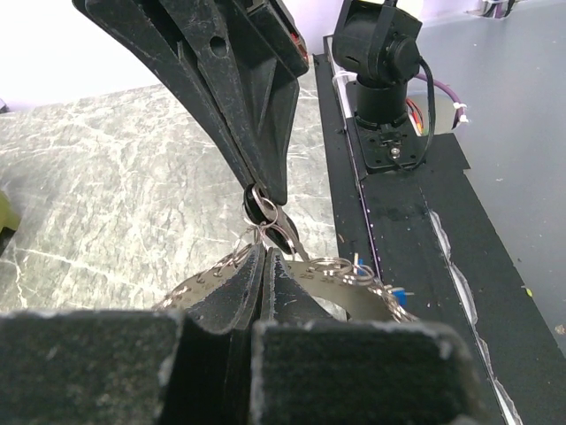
Q1. Can you see whether the spot at (137, 177) or the spot at (379, 157) is farther from the camera?
A1. The spot at (137, 177)

Q2. Is the spot at (232, 307) out past 100 millimetres from the camera?
A2. No

Q3. If you measured straight from the spot at (543, 76) to the spot at (468, 304) with a ruler, what would you get?
A3. 374 millimetres

Q4. the depth at the spot at (468, 304)?
A4. 291 millimetres

Q5. How far from the camera would you say the spot at (543, 76) is?
A5. 467 millimetres

